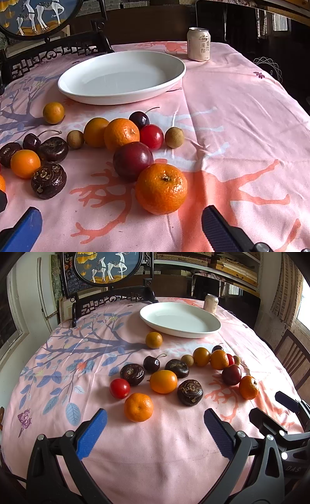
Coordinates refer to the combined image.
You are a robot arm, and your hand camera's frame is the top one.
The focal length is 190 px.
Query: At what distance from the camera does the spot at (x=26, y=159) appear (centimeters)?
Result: Roughly 18.0 cm.
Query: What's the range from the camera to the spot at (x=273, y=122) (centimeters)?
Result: Its depth is about 26.7 cm.
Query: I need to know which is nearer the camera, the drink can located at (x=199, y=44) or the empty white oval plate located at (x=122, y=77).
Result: The empty white oval plate, it seems.
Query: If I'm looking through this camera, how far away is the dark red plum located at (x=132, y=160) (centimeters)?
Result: Around 17.6 cm.
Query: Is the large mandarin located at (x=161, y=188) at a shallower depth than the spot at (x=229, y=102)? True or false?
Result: true
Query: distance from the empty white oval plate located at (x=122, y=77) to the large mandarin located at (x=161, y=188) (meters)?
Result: approx 0.306 m
